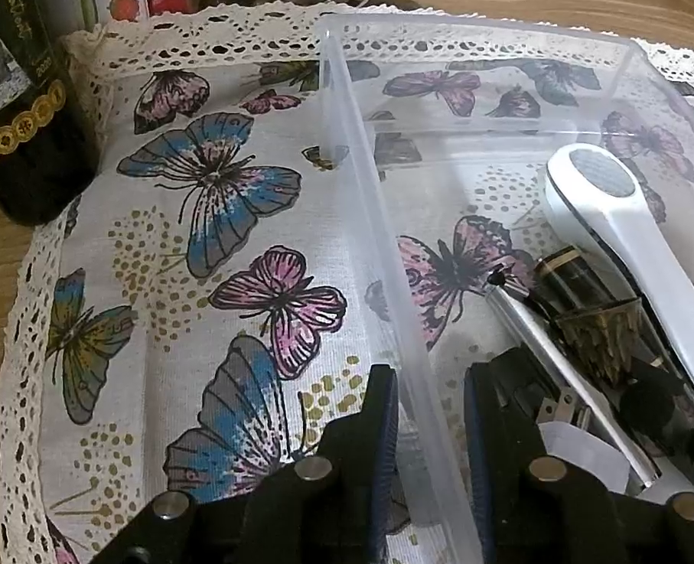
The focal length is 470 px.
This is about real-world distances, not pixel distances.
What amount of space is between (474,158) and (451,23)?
0.080m

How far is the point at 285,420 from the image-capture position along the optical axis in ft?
0.515

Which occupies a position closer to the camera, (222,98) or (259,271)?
(259,271)

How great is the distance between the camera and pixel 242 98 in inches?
9.87

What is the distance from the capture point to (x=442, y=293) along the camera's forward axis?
0.189 meters

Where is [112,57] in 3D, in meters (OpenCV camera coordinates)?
(-0.140, -0.122, 0.223)

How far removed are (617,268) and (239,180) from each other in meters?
0.177

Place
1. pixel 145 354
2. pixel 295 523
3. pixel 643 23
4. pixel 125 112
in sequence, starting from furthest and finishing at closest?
pixel 643 23, pixel 125 112, pixel 145 354, pixel 295 523

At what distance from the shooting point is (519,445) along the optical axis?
82mm

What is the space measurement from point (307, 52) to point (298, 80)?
0.018 metres

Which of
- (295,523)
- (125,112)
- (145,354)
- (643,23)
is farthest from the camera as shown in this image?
(643,23)

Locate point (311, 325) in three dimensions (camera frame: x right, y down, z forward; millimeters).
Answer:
(-14, 17, 179)

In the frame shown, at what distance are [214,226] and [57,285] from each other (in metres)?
0.083

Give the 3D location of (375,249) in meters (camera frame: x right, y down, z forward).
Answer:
(0.007, -0.008, 0.117)

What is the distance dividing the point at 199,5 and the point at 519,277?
0.228 meters

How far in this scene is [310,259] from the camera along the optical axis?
19.6 centimetres

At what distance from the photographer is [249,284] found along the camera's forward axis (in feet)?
0.619

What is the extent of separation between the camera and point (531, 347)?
161 mm

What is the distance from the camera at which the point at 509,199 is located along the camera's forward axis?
22.0 centimetres

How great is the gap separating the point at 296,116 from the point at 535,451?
216mm

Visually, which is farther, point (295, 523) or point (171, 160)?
point (171, 160)

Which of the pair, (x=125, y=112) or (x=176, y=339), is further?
(x=125, y=112)

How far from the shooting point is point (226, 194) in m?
0.215
